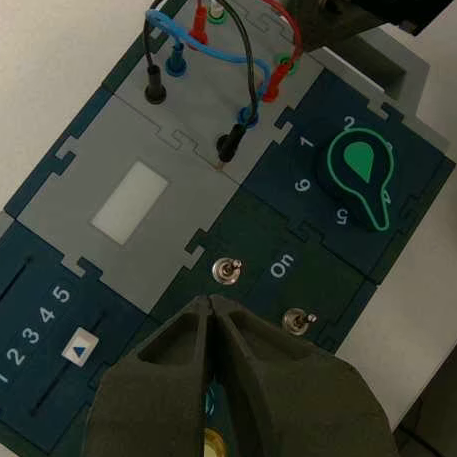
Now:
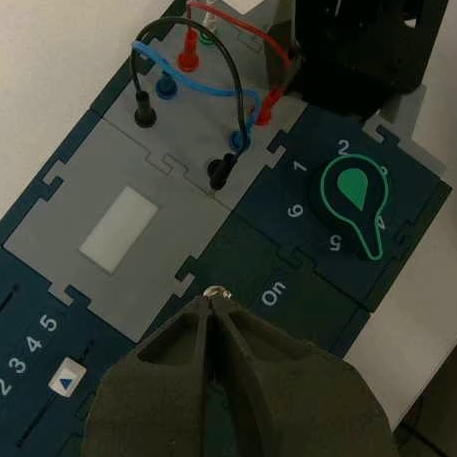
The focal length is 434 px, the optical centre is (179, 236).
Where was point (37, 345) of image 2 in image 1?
[50, 316]
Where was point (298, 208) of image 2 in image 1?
[305, 182]
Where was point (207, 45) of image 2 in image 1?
[214, 24]
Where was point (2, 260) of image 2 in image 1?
[16, 233]
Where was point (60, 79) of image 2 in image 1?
[69, 62]
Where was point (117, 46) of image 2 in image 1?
[125, 30]
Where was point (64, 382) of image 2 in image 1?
[77, 350]
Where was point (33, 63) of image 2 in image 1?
[42, 46]
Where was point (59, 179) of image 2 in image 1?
[71, 154]
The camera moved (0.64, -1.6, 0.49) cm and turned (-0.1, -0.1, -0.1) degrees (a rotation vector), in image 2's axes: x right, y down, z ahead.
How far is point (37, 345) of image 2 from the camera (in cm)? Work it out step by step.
Same point in image 1: (50, 316)
Lens distortion: small
With the camera's turn undone = (50, 316) rotated by (0.1, 0.1, 0.1) degrees = (51, 315)
Disparity in y = 315 - 345 = -30 px
Pixels from centre = 315 - 236 = 79 px
Depth = (focal length · move down - pixels from centre · move ahead) / disparity = (434 · (-1.6) - 79 · 0.49) / (-30) = (-694.4 - 38.71) / (-30) = -733.11 / (-30) = 24.4 cm
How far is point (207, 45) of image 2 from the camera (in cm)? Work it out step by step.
Same point in image 1: (214, 24)
Lens distortion: small
With the camera's turn undone = (214, 24) rotated by (0.1, 0.1, 0.1) degrees = (215, 23)
Disparity in y = 23 - 45 = -22 px
Pixels from centre = 23 - 236 = -213 px
Depth = (focal length · move down - pixels from centre · move ahead) / disparity = (434 · (-1.6) - (-213) · 0.49) / (-22) = (-694.4 - (-104.37)) / (-22) = -590.03 / (-22) = 26.8 cm
